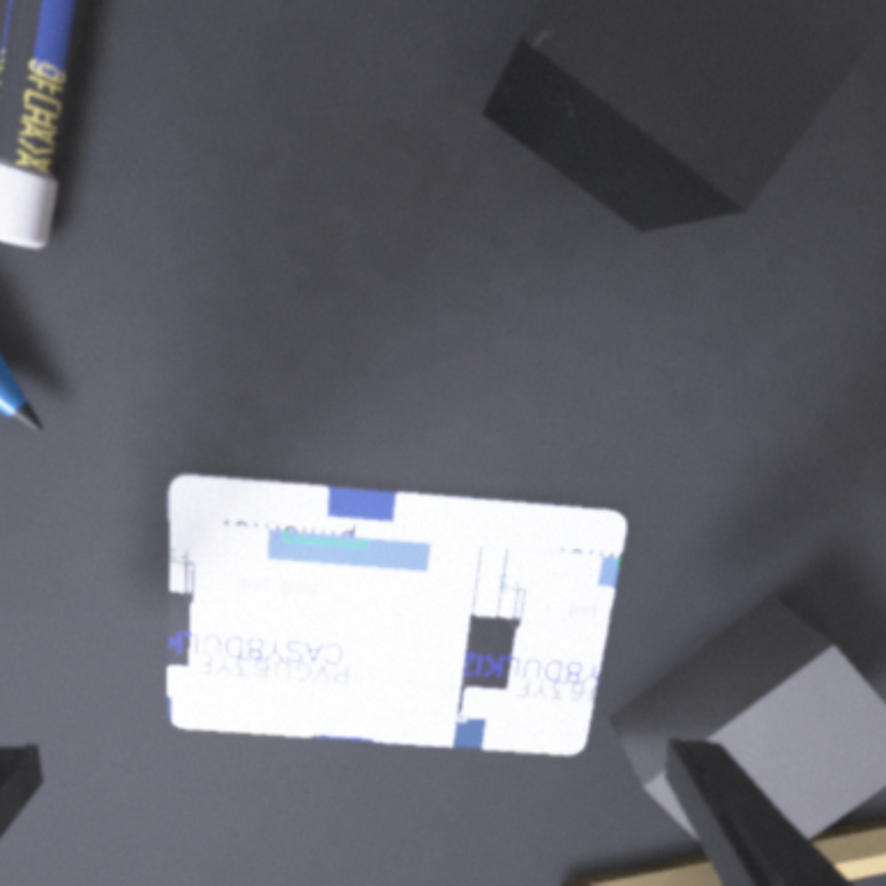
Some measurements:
Q1. How long is a straight line from the fingertips to the block @ (677, 95)?
A1. 10.1 cm

Q2. Are my finger tips less than 1 cm off from the card? Write 1 for yes and 0 for no.
A2. 0

Q3. Determine the displacement, expressed in the gripper frame, that brings the fingertips to the driver bit.
A3. Right: 10.0 cm; down: 4.3 cm; forward: 2.9 cm

Q4. The block @ (774, 718) right of the gripper? Write 1 for yes and 0 for no.
A4. 1

